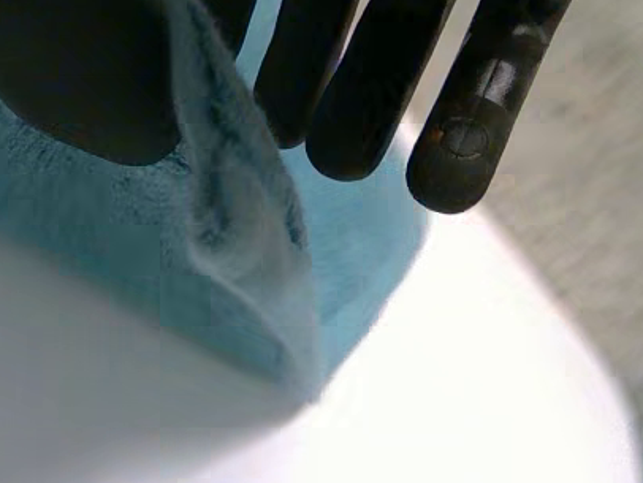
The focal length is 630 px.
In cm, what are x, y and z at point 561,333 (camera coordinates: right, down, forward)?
(20.6, 7.9, 57.1)

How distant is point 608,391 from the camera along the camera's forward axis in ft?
1.880

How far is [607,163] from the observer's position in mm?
552

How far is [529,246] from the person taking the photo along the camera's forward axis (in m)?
0.595

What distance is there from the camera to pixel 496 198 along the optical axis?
1.943ft

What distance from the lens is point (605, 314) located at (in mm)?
592

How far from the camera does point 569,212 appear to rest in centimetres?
57.5

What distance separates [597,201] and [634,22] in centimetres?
15.0

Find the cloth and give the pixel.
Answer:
(232, 217)

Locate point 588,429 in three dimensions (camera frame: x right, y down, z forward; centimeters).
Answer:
(19.3, 13.7, 48.8)

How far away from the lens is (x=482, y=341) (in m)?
0.451

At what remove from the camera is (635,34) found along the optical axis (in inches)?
20.28
